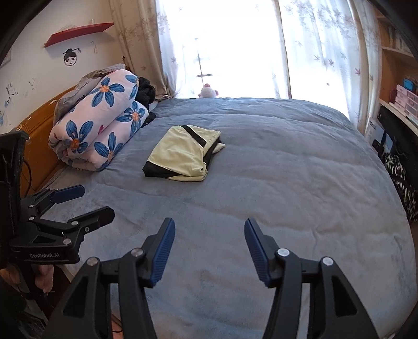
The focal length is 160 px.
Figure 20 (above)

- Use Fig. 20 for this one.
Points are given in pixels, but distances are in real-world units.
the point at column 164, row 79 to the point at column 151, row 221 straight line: 1.32 m.
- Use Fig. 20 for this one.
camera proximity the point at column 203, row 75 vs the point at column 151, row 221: The point at column 151, row 221.
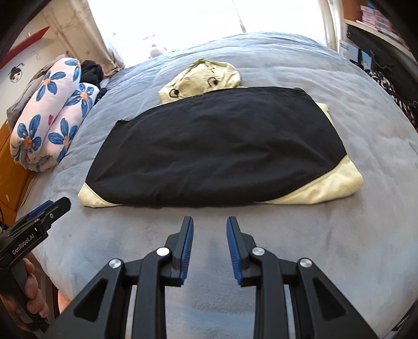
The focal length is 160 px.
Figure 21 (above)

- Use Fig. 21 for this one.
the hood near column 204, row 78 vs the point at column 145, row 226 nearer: The point at column 145, row 226.
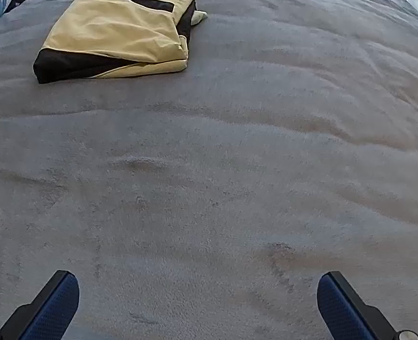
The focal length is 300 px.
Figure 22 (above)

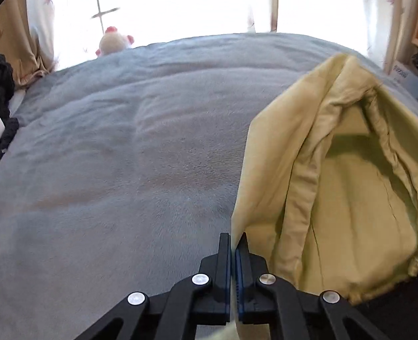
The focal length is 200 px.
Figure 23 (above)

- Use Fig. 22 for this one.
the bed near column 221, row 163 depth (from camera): 0.33 m.
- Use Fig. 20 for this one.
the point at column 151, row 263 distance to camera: 0.07 m.
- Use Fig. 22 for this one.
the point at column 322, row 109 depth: 0.41 m.
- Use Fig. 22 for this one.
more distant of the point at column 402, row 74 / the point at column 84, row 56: The point at column 402, row 74.
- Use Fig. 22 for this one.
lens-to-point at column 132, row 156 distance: 0.33 m.
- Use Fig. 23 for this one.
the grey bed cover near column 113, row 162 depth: 0.30 m.
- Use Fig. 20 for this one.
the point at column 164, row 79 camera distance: 1.22 m.
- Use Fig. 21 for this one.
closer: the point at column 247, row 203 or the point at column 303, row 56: The point at column 247, row 203.
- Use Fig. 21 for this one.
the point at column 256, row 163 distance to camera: 0.22 m.
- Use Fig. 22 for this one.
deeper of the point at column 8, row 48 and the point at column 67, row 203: The point at column 8, row 48.
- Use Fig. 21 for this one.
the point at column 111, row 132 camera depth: 0.41 m.
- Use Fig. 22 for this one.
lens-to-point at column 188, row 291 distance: 0.23 m.
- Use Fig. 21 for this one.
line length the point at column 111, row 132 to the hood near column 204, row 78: 0.32 m.
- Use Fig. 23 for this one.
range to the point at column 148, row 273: 0.20 m.
